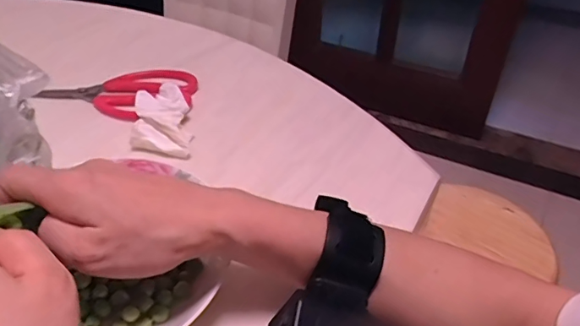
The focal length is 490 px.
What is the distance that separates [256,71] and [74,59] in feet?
0.774

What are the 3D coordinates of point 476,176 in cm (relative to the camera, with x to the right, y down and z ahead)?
(65.9, 4.6, 172.4)

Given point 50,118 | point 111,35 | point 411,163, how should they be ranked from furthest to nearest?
point 111,35
point 50,118
point 411,163

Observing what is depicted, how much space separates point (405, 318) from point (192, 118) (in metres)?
0.296

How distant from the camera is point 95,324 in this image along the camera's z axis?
286 millimetres

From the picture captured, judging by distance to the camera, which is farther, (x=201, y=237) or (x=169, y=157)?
(x=169, y=157)

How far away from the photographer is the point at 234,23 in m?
1.254

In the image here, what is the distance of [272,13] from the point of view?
117.1 centimetres

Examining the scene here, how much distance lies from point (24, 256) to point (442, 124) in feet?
6.639

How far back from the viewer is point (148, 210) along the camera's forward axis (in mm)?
256

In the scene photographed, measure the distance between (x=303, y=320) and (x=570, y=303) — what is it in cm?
15.0

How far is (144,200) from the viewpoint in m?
0.259

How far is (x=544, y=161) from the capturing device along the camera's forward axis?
184.2 centimetres

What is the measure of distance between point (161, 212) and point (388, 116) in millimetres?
1916

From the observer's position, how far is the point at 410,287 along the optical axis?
0.914 ft

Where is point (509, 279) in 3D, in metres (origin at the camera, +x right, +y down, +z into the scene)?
(0.133, 0.071, 0.297)

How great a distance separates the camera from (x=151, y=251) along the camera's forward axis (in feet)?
0.829

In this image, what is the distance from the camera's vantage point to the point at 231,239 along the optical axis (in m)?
0.261

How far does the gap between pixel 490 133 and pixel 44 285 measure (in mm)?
1927

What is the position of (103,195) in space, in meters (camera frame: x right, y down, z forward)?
(-0.097, 0.017, 0.254)

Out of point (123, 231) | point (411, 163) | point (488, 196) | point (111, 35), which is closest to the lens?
point (123, 231)

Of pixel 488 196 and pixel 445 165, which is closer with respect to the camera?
pixel 488 196

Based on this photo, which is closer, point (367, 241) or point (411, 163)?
point (367, 241)
